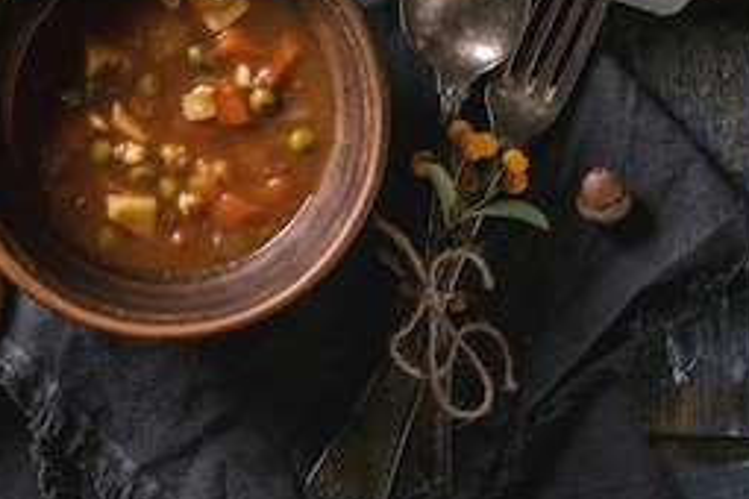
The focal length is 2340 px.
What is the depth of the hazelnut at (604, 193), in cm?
86.6
